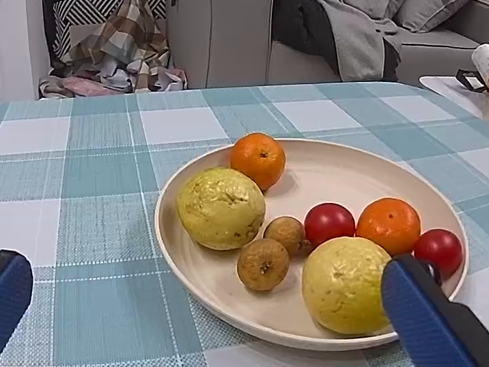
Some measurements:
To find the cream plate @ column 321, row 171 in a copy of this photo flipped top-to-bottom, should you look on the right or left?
right
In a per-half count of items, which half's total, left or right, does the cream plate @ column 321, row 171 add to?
right
